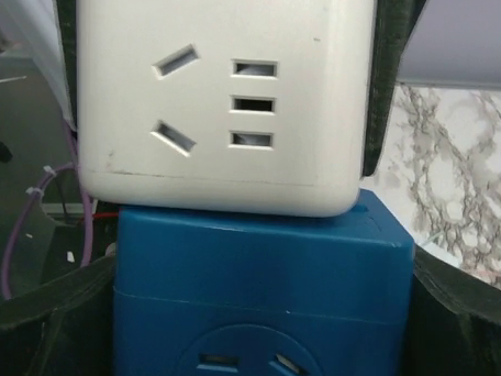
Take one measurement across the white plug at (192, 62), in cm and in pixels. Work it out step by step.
Physical span ≈ 5.4 cm
Edge pixels: (78, 62), (369, 62)
Span in the image = 369 − 78 = 291 px
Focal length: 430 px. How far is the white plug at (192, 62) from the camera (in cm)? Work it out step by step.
Distance = focal length × physical span ÷ span in the image = 430 × 5.4 ÷ 291 = 8.0 cm
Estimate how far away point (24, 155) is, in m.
0.56
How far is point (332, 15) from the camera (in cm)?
7.7
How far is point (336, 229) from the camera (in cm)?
8.5
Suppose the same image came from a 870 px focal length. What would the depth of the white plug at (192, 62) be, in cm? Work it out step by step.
Distance = focal length × physical span ÷ span in the image = 870 × 5.4 ÷ 291 = 16.1 cm
